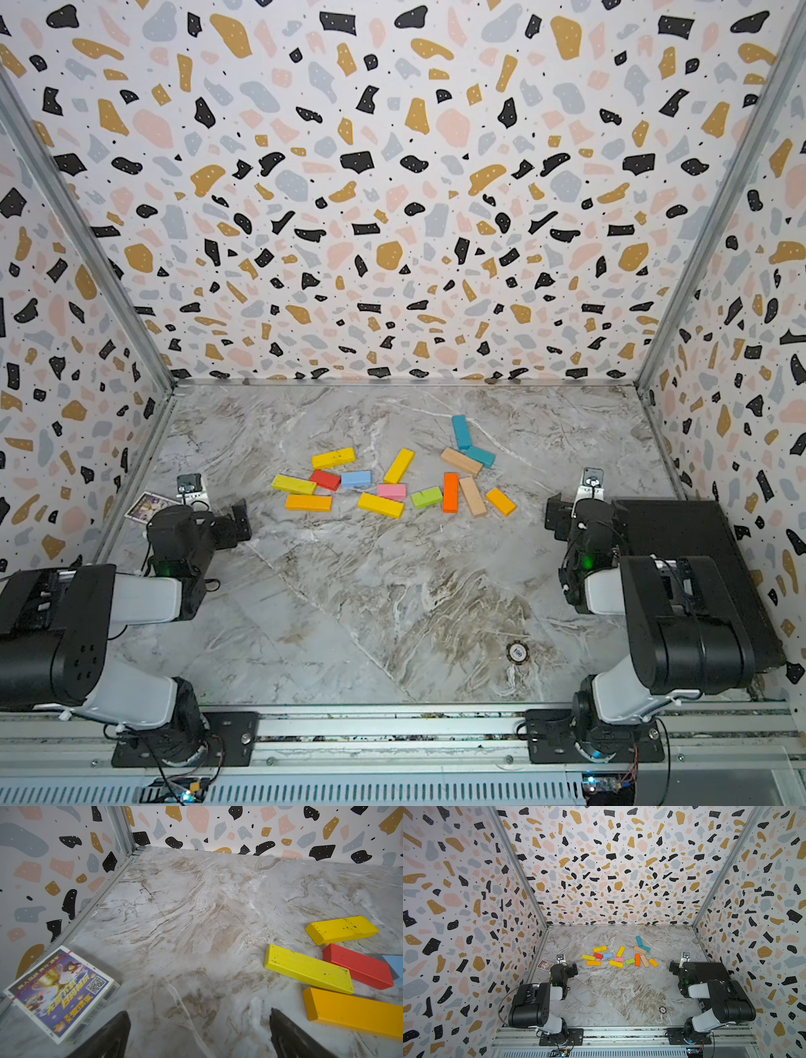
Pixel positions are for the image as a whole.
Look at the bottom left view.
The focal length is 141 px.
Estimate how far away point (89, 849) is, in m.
0.31
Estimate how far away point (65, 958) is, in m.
0.17
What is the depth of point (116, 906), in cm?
25.4
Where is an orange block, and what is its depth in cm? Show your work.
Location: (353, 1011)
Endpoints: (350, 1029), (356, 996)
Size in the image = √((356 − 350)² + (1029 − 996)²) = 34 px
Physical size ≈ 3.4 cm
Distance from the camera = focal length × physical size / size in the image = 141 × 3.4 / 34 = 14.1 cm
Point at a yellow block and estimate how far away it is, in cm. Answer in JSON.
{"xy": [307, 968], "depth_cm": 16.8}
